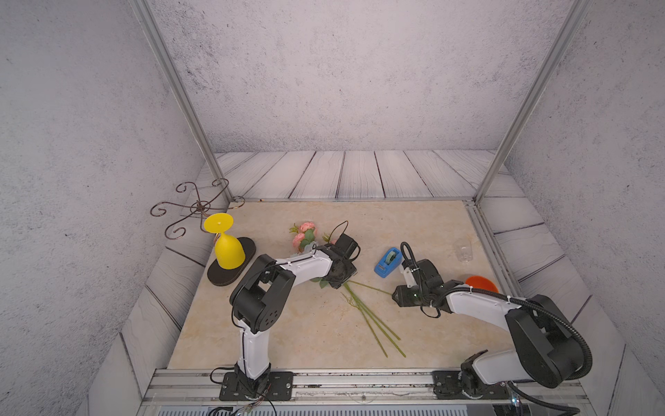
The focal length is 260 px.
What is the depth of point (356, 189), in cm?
123.5
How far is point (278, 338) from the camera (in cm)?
83.9
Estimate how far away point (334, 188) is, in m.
1.232
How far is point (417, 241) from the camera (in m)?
1.089
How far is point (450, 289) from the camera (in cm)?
65.1
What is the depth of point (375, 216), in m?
1.178
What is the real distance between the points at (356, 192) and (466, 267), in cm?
56.6
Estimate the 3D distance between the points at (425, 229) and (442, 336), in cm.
43.7
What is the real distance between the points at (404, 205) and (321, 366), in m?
0.764
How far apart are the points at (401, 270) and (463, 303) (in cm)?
28.5
